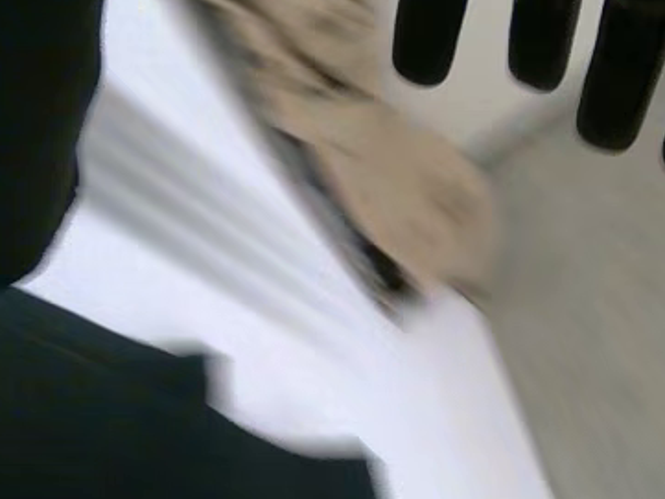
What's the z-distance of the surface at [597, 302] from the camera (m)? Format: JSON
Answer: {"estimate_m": 0.690}
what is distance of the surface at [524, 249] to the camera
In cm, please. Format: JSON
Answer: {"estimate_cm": 78.5}
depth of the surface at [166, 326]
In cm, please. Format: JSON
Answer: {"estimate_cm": 29.2}
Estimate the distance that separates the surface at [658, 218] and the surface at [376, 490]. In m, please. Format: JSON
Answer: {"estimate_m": 0.493}
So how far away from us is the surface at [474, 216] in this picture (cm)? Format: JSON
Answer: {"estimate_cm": 72.7}
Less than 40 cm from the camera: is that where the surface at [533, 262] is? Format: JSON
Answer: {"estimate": false}
